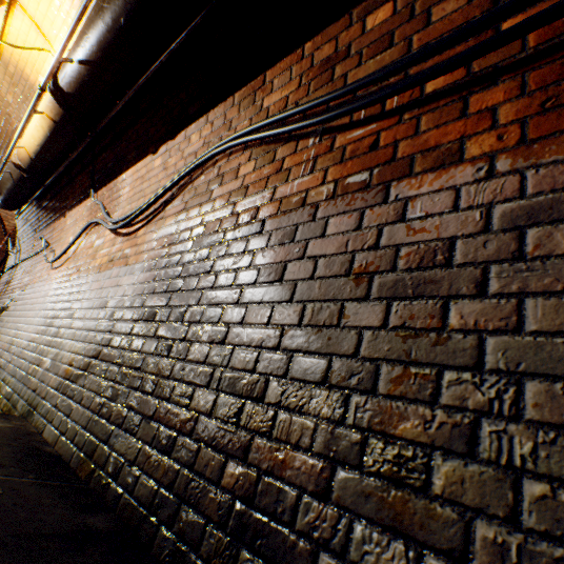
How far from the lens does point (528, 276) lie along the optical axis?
2.60ft

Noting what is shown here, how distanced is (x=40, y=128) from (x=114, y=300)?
2.53 metres

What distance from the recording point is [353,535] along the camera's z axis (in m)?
0.76

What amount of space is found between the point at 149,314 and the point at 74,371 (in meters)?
0.89

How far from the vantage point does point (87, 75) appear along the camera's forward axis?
2.72m

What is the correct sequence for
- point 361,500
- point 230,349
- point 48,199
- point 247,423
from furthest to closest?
point 48,199, point 230,349, point 247,423, point 361,500

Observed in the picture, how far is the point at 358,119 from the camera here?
149cm

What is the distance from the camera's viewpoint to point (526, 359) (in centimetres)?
72

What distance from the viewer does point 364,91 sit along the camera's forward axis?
1.54 m

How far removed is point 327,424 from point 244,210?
1.21 meters

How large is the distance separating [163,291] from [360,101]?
144 centimetres

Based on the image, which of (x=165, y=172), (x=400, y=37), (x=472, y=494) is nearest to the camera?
(x=472, y=494)

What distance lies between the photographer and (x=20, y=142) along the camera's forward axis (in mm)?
4320

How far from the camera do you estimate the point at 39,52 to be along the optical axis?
4.14m

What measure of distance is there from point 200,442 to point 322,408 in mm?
530

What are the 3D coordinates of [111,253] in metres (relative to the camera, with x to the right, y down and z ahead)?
(-1.60, -0.27, 3.10)

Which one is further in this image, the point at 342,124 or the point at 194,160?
the point at 194,160

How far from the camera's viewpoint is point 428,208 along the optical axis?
1.06 metres

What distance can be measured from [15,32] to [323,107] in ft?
15.6

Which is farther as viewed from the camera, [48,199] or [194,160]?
[48,199]

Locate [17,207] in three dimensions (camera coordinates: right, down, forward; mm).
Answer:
(-4762, -1333, 5937)

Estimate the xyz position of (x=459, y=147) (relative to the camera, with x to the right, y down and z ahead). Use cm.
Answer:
(56, -42, 109)

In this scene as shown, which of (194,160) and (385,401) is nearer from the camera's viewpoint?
(385,401)
